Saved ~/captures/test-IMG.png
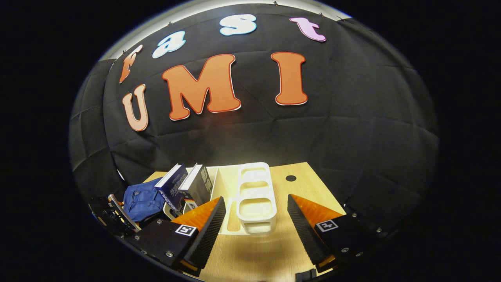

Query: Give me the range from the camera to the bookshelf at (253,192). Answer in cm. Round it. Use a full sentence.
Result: The bookshelf at (253,192) appears at a camera distance of 33cm.
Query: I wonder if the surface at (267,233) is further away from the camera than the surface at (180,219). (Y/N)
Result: Y
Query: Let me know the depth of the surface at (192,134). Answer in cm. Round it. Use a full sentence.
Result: The camera sees the surface at (192,134) at a depth of 57cm.
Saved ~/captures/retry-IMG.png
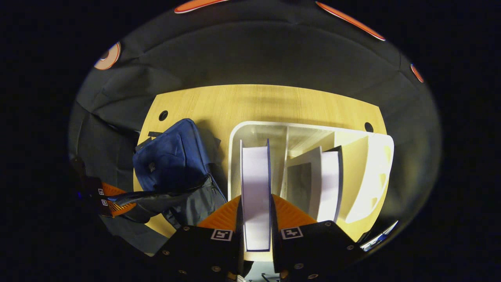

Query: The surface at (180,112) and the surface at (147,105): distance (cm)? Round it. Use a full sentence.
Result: The distance of the surface at (180,112) from the surface at (147,105) is about 27cm.
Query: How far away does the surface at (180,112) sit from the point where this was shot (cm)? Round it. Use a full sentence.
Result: Relative to the camera, the surface at (180,112) sits at a depth of 42cm.
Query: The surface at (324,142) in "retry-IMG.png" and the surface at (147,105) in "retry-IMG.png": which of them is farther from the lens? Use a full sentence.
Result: Of the two, the surface at (324,142) in "retry-IMG.png" and the surface at (147,105) in "retry-IMG.png", the farther is the surface at (147,105) in "retry-IMG.png".
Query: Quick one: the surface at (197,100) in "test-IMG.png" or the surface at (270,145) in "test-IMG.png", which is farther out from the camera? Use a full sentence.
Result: As for the surface at (270,145) in "test-IMG.png" and the surface at (197,100) in "test-IMG.png", the farther away is the surface at (270,145) in "test-IMG.png".
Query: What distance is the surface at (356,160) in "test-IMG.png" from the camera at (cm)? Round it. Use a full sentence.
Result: The surface at (356,160) in "test-IMG.png" lies at roughly 63cm from the camera.
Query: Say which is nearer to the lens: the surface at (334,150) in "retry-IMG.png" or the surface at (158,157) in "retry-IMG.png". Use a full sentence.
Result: Between the surface at (334,150) in "retry-IMG.png" and the surface at (158,157) in "retry-IMG.png", the one closer to the camera is the surface at (334,150) in "retry-IMG.png".
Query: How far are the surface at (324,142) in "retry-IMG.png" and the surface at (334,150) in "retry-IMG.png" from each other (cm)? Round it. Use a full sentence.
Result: The estimated distance from the surface at (334,150) in "retry-IMG.png" to the surface at (324,142) in "retry-IMG.png" is 10cm.
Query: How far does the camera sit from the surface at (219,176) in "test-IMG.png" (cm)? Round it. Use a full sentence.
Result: The camera sees the surface at (219,176) in "test-IMG.png" at a depth of 44cm.
